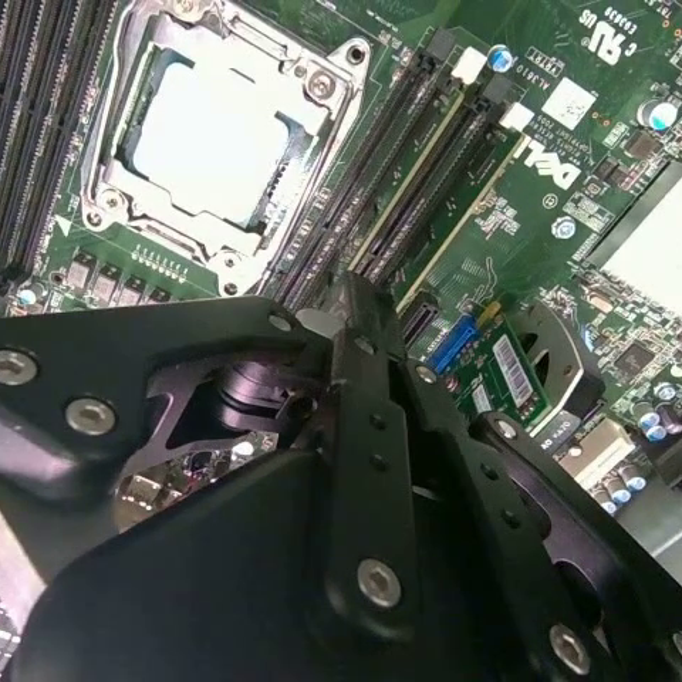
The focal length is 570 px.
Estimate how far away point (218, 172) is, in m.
0.19
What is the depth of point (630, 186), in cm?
19.0
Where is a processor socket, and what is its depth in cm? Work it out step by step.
Location: (225, 124)
Endpoints: (100, 113), (323, 176)
Size in the image = sqrt((323 - 100)**2 + (176 - 113)**2) = 232 px
Physical size ~ 7.7 cm
Distance = focal length * physical size / size in the image = 570 * 7.7 / 232 = 18.9 cm
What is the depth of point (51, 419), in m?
0.07
